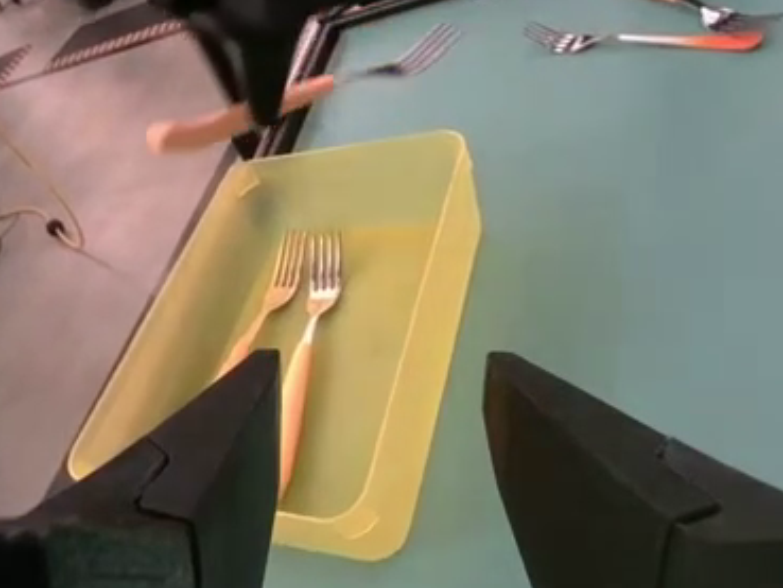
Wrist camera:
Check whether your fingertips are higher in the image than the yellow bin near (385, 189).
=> No.
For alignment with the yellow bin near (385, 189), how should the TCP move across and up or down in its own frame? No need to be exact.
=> Go 3 cm right and 6 cm down.
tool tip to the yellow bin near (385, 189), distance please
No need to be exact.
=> The fingertips are 36 cm from the yellow bin.
